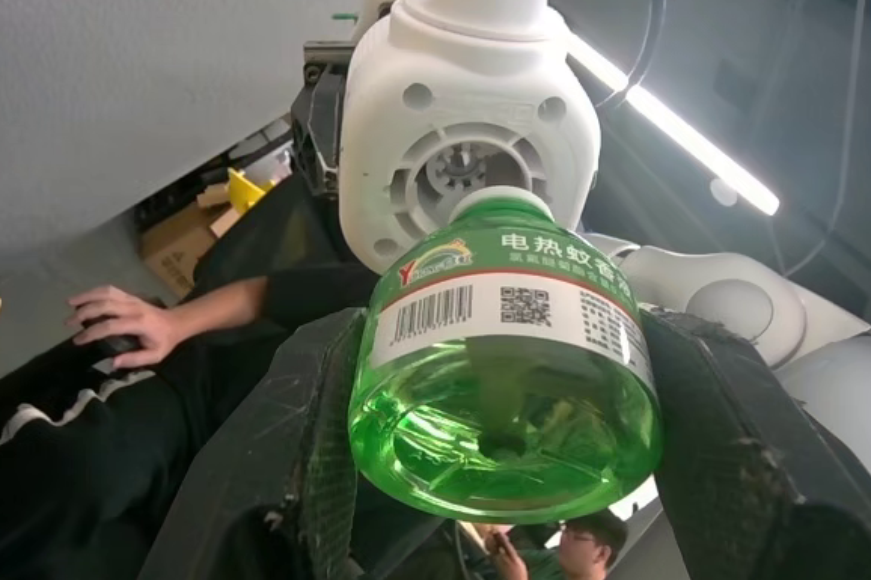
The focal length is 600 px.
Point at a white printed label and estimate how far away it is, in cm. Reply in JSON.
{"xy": [482, 305], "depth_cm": 7.5}
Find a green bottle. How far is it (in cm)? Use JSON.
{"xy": [502, 402], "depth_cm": 7.8}
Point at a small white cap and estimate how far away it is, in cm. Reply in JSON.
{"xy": [499, 192], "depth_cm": 11.6}
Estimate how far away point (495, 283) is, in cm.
7.7
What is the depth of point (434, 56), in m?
0.104
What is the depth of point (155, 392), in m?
0.841
